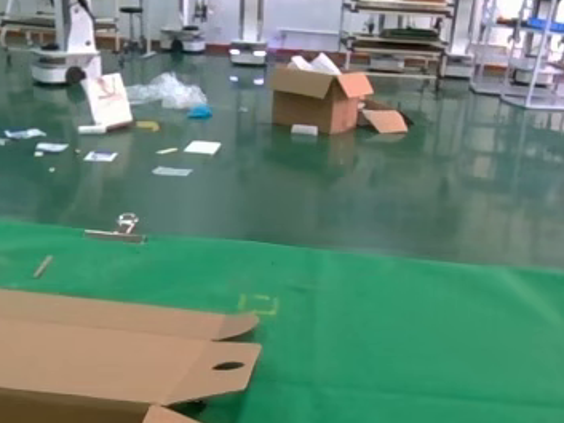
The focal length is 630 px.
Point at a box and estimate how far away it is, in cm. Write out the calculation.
Position in the image: (310, 98)
Endpoints: (273, 97), (359, 105)
Size in the image = √((359 − 273)² + (105 − 97)²) = 86 px
Real size ≈ 56.3 cm
Depth = focal length × real size ÷ size in the image = 630 × 56.3 ÷ 86 = 412.4 cm
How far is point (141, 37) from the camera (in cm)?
604.8
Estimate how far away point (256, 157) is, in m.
3.514
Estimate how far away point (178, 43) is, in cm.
606.8
